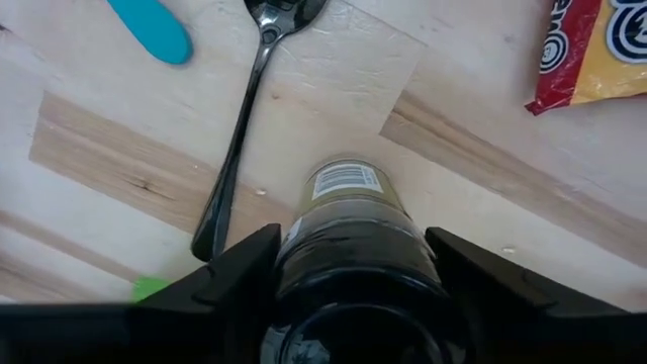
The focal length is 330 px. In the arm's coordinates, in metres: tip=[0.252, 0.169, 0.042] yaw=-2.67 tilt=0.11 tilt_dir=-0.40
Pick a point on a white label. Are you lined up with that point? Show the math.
White label: pixel (342, 176)
Going straight down, the gripper lands at: (355, 239)
Offset right in the picture ≈ -0.005 m
Offset up in the picture ≈ 0.017 m
Picture right, in the arm's axes = (cos(yaw), sin(yaw)) = (cos(-2.67), sin(-2.67)) = (-0.891, -0.454)
Picture up, in the arm's axes = (-sin(yaw), cos(yaw)) = (0.454, -0.891)
Move = offset right × picture right + offset up × picture up = -0.005 × (-0.891, -0.454) + 0.017 × (0.454, -0.891) = (0.012, -0.013) m
Target = tip + move = (0.252, 0.169) + (0.012, -0.013) = (0.264, 0.156) m
Length of the move = √(0.012² + (-0.013)²) = 0.018 m
Lined up (within 0.02 m)? 0.018 < 0.02, so yes
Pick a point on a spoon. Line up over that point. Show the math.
Spoon: pixel (281, 16)
Going straight down, the gripper lands at: (355, 239)
Offset right in the picture ≈ -0.032 m
Offset up in the picture ≈ 0.078 m
Picture right, in the arm's axes = (cos(yaw), sin(yaw)) = (cos(-2.67), sin(-2.67)) = (-0.891, -0.454)
Picture up, in the arm's axes = (-sin(yaw), cos(yaw)) = (0.454, -0.891)
Move = offset right × picture right + offset up × picture up = -0.032 × (-0.891, -0.454) + 0.078 × (0.454, -0.891) = (0.064, -0.055) m
Target = tip + move = (0.252, 0.169) + (0.064, -0.055) = (0.316, 0.114) m
Length of the move = √(0.064² + (-0.055)²) = 0.084 m
Already lined up (within 0.02 m)? 0.084 ≥ 0.02, so no
